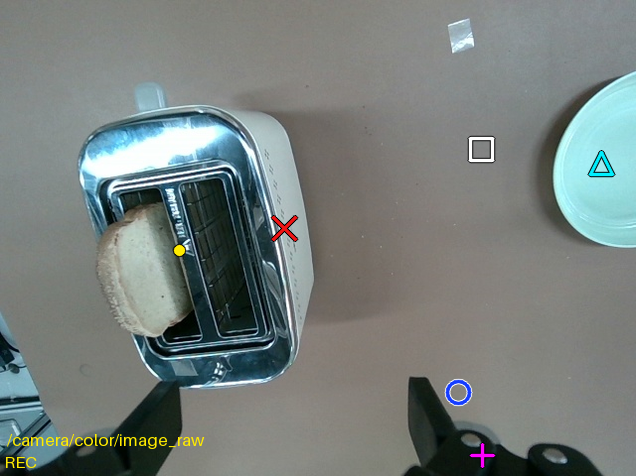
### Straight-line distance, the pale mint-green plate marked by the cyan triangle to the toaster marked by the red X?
It comes to 384 millimeters.

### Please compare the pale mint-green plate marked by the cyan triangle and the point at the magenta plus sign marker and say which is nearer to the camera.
The point at the magenta plus sign marker is in front.

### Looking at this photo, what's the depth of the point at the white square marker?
455 millimeters or so.

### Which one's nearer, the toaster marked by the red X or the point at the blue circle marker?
Closer: the toaster marked by the red X

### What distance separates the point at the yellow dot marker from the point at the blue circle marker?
Roughly 452 millimeters.

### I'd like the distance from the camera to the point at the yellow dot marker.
Close to 318 millimeters.

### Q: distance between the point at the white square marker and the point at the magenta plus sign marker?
About 421 millimeters.

